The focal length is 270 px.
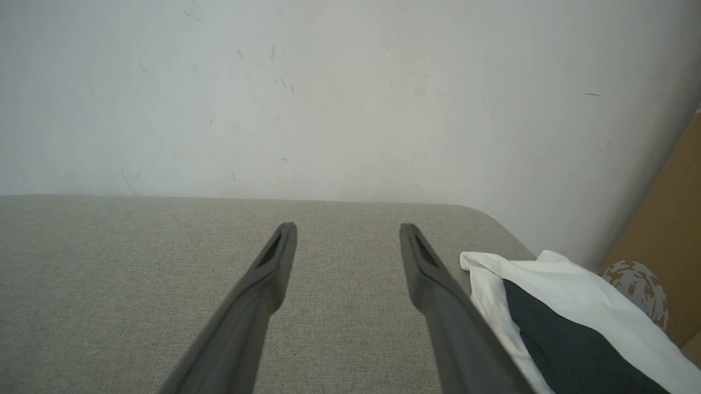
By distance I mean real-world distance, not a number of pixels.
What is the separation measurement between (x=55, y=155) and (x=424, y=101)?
34.18 inches

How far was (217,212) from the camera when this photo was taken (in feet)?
1.463

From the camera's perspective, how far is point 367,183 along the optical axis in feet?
2.159

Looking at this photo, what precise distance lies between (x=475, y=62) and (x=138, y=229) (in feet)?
2.178

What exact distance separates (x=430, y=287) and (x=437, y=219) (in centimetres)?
43.4

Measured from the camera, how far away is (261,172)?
2.098ft

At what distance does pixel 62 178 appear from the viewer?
641mm

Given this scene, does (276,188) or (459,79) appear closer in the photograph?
(459,79)

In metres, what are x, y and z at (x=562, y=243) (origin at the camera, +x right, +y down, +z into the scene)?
(0.612, 0.136, 0.752)

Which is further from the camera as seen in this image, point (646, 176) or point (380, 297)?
point (646, 176)

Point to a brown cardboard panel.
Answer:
(665, 235)

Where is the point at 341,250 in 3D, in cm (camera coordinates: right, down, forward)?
(-0.9, 7.5, 36.5)

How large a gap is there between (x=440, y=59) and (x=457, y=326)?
58.3cm

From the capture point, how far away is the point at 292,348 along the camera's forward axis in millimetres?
241

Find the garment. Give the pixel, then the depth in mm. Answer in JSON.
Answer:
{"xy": [553, 306], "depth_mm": 274}

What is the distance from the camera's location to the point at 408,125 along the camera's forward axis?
0.595m

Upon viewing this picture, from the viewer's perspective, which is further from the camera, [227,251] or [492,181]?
[492,181]

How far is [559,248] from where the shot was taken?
759mm

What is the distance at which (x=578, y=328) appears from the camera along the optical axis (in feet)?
0.821
